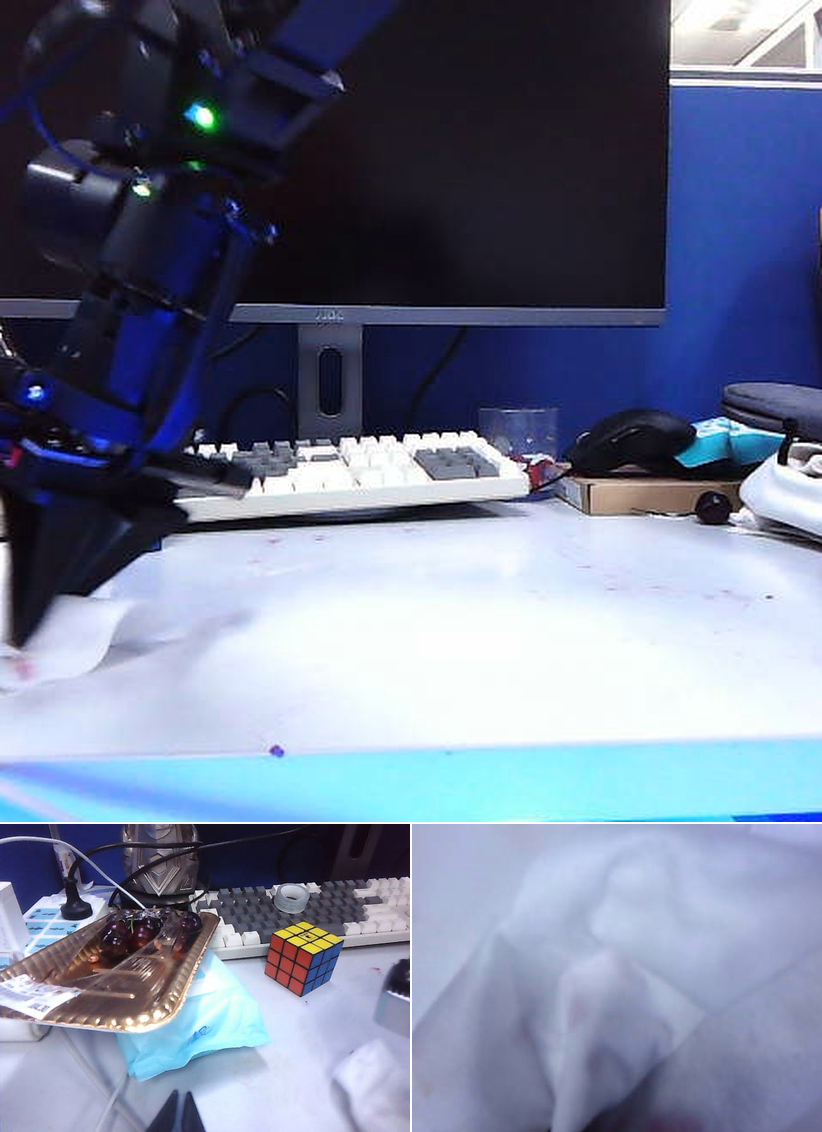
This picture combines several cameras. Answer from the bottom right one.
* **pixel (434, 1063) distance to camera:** 102 mm
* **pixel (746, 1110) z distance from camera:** 90 mm
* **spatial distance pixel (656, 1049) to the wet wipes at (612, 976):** 19 mm
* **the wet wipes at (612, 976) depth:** 93 mm
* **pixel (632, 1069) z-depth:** 94 mm
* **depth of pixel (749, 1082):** 89 mm
